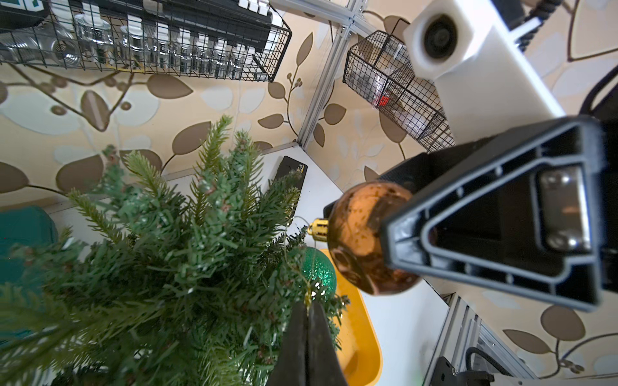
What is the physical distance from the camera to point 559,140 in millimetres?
87

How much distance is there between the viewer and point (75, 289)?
4.46 inches

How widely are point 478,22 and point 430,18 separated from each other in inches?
0.97

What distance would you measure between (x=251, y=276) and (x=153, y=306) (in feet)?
0.181

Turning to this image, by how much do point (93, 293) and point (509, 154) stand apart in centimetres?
21.0

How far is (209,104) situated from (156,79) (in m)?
0.118

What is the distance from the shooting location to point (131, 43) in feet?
0.784

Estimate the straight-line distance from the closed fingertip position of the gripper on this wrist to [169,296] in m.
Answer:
0.086

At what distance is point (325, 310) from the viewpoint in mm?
126

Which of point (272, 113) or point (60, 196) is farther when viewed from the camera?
point (272, 113)

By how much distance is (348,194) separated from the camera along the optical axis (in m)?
0.100

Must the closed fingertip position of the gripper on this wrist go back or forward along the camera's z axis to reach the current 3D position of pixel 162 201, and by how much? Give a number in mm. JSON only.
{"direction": "forward", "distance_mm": 20}

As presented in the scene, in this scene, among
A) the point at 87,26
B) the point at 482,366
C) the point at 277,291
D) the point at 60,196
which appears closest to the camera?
the point at 277,291

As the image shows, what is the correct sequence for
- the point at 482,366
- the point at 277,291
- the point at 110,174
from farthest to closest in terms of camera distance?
1. the point at 482,366
2. the point at 277,291
3. the point at 110,174

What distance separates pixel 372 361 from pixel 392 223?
1.492 feet

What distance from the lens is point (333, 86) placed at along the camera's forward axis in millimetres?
739

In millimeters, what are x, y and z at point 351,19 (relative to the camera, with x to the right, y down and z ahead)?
(122, -457, 603)

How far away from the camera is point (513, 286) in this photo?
0.081 meters

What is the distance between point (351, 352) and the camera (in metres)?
0.447

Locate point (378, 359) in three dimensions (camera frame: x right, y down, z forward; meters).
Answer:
(0.130, 0.291, 0.401)

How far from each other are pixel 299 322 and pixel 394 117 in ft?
1.643

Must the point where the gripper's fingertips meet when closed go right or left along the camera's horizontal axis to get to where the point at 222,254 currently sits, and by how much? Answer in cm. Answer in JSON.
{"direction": "left", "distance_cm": 4.5}

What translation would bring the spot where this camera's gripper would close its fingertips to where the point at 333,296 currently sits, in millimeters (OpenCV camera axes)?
(15, 9, 38)

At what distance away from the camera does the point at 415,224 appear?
7.7cm

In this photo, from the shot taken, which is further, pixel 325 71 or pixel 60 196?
pixel 325 71

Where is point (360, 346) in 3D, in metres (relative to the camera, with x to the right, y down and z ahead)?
(0.109, 0.299, 0.446)

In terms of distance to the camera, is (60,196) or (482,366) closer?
(60,196)
